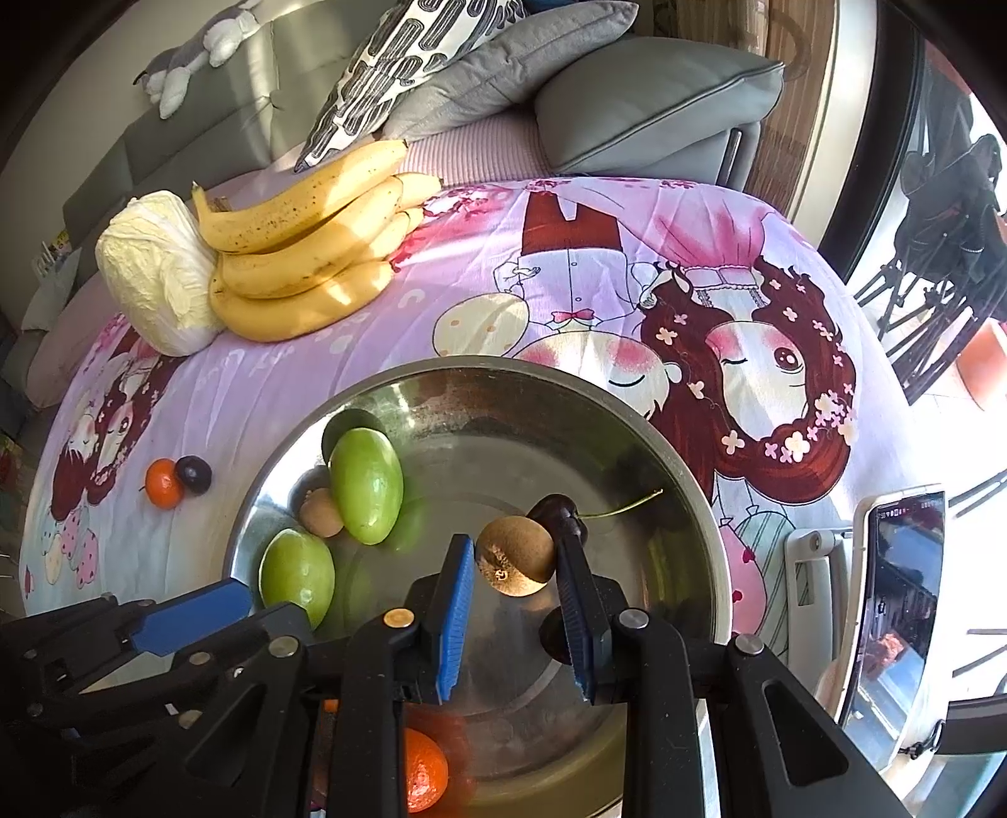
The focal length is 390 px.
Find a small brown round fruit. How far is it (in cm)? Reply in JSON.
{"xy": [515, 552], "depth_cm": 11.5}
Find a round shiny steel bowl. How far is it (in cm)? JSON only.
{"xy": [488, 435], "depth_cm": 20.2}
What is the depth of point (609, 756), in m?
0.120
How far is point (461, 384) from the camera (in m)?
0.192
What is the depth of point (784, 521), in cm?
16.2
